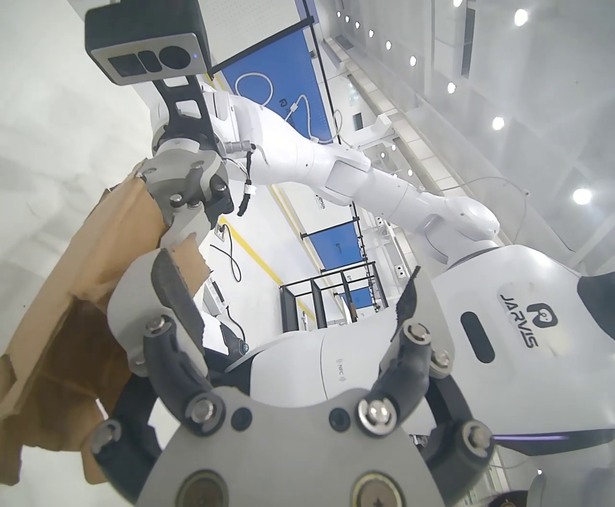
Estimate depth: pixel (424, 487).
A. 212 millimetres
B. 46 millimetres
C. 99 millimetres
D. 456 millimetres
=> B. 46 millimetres
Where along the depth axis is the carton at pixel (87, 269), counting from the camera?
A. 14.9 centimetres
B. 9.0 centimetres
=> B. 9.0 centimetres
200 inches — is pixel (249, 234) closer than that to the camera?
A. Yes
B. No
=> A. Yes
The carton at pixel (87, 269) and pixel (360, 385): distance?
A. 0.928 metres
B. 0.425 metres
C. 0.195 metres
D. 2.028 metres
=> B. 0.425 metres
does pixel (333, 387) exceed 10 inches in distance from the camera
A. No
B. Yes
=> B. Yes
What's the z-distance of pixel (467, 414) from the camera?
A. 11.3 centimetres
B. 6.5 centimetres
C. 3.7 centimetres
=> B. 6.5 centimetres
